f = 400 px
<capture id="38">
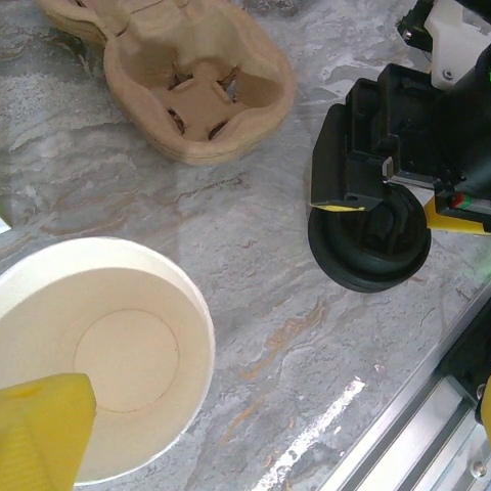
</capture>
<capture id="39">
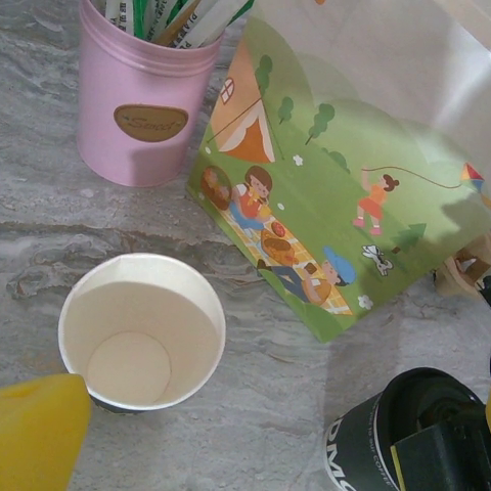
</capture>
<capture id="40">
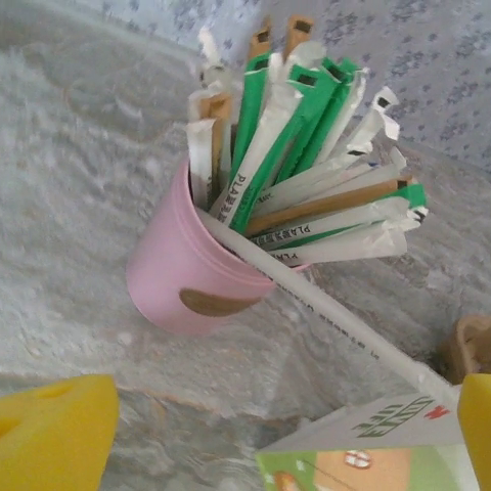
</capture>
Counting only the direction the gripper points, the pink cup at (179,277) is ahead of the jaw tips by 155 millimetres.
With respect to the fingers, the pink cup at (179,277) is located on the left.
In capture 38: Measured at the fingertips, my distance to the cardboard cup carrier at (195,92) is 256 millimetres.
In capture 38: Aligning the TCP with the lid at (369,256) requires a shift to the right.
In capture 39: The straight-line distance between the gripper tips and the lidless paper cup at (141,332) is 252 millimetres.
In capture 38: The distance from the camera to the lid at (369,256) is 271 millimetres.
